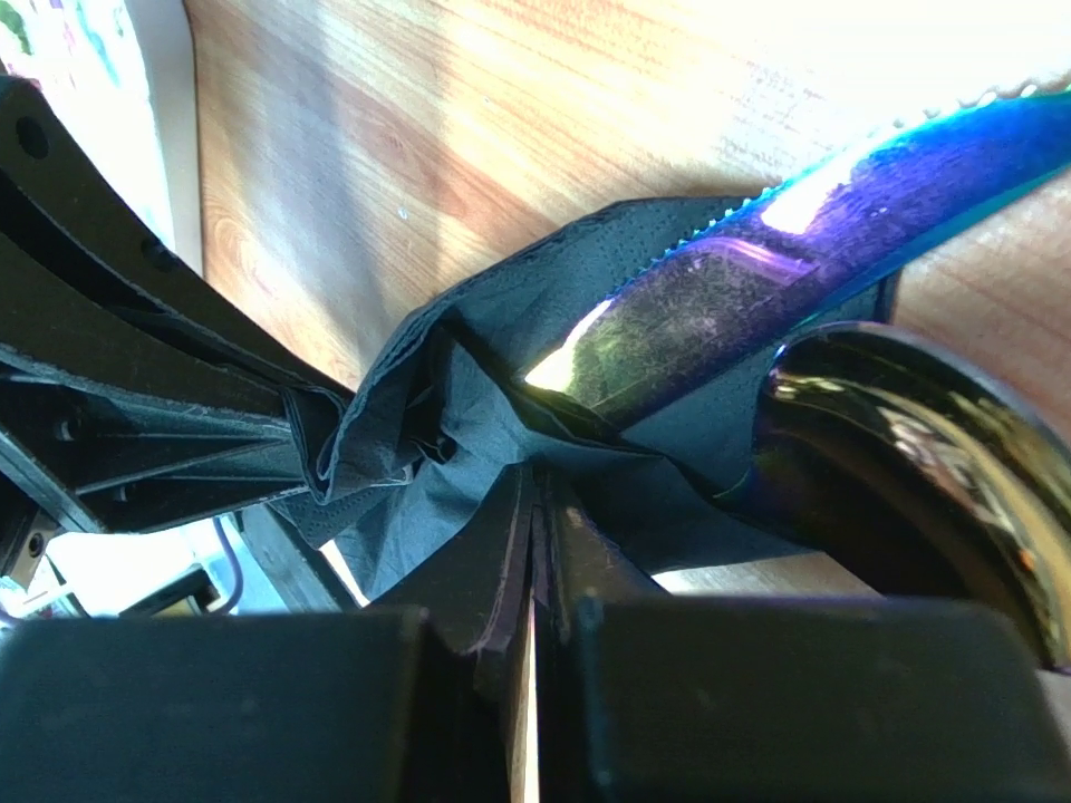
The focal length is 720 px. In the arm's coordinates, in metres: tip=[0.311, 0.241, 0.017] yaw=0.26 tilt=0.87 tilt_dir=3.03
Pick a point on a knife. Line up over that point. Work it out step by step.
Knife: pixel (904, 167)
Going straight down, the gripper lands at: (543, 473)
Error right in the picture: about 0.056 m
Error up in the picture: about 0.076 m
Picture right, in the arm's axes = (cos(yaw), sin(yaw)) = (cos(0.26), sin(0.26)) = (0.966, 0.257)
Picture up, in the arm's axes = (-sin(yaw), cos(yaw)) = (-0.257, 0.966)
Move = error right * picture right + error up * picture up = 0.056 * (0.966, 0.257) + 0.076 * (-0.257, 0.966) = (0.035, 0.088) m
New position = tip + move = (0.311, 0.241) + (0.035, 0.088) = (0.346, 0.329) m
Distance to move = sqrt(0.035^2 + 0.088^2) = 0.095 m
Lined up before moving (within 0.02 m)? 0.095 >= 0.02, so no
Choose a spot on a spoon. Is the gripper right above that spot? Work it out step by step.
Spoon: pixel (968, 503)
Going straight down, the gripper lands at: (543, 473)
Error right in the picture: about 0.074 m
Error up in the picture: about 0.040 m, ignoring height (the point only appears below the landing spot because of the viewpoint)
Picture right, in the arm's axes = (cos(yaw), sin(yaw)) = (cos(0.26), sin(0.26)) = (0.966, 0.257)
Picture up, in the arm's axes = (-sin(yaw), cos(yaw)) = (-0.257, 0.966)
Move = error right * picture right + error up * picture up = 0.074 * (0.966, 0.257) + 0.040 * (-0.257, 0.966) = (0.061, 0.058) m
New position = tip + move = (0.311, 0.241) + (0.061, 0.058) = (0.372, 0.299) m
Distance to move = sqrt(0.061^2 + 0.058^2) = 0.084 m
Lined up (within 0.02 m)? 0.084 >= 0.02, so no
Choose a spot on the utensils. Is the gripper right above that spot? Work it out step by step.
Utensils: pixel (770, 284)
Going straight down, the gripper lands at: (543, 473)
Error right in the picture: about 0.044 m
Error up in the picture: about 0.059 m
Picture right, in the arm's axes = (cos(yaw), sin(yaw)) = (cos(0.26), sin(0.26)) = (0.966, 0.257)
Picture up, in the arm's axes = (-sin(yaw), cos(yaw)) = (-0.257, 0.966)
Move = error right * picture right + error up * picture up = 0.044 * (0.966, 0.257) + 0.059 * (-0.257, 0.966) = (0.027, 0.068) m
New position = tip + move = (0.311, 0.241) + (0.027, 0.068) = (0.338, 0.309) m
Distance to move = sqrt(0.027^2 + 0.068^2) = 0.073 m
Lined up (within 0.02 m)? 0.073 >= 0.02, so no
